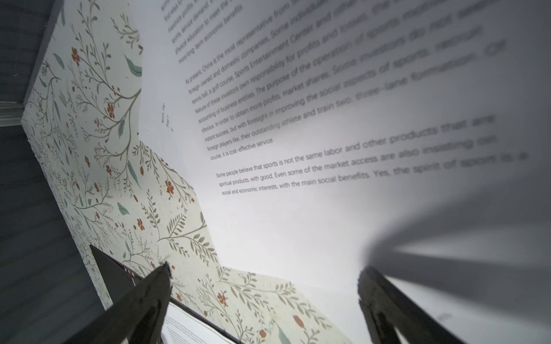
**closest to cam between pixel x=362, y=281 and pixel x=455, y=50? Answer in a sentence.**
For pixel x=362, y=281 versus pixel x=455, y=50, closer to the camera is pixel x=455, y=50.

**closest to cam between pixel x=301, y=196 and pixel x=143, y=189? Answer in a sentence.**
For pixel x=301, y=196 versus pixel x=143, y=189, closer to the camera is pixel x=301, y=196.

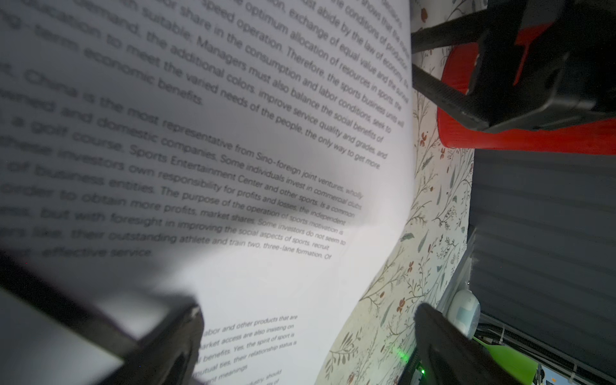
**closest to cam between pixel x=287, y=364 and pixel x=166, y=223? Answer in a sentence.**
For pixel x=287, y=364 versus pixel x=166, y=223, closer to the camera is pixel x=166, y=223.

